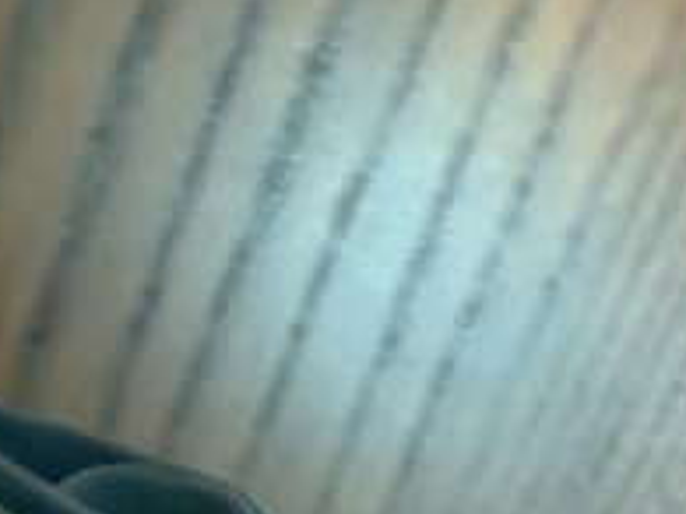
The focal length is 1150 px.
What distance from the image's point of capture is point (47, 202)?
118 mm

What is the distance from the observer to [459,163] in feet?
0.447

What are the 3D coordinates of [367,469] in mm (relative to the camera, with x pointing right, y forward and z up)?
(3, 147, -27)

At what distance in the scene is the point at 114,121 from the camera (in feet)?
0.385

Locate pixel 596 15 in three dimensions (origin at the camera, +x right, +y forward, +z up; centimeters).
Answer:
(2.9, 13.7, 2.8)

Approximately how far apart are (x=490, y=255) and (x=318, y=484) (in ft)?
0.117

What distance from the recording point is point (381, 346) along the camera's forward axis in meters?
0.141

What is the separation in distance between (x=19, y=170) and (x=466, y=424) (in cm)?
6.7

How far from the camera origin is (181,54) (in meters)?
0.118

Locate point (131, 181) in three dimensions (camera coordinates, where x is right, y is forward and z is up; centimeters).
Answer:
(-2.3, 12.1, 0.8)

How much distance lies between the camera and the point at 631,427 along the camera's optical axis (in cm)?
16.2

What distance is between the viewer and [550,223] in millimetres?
145

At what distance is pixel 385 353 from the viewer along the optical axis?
0.464 feet

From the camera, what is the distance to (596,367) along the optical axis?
0.156 meters
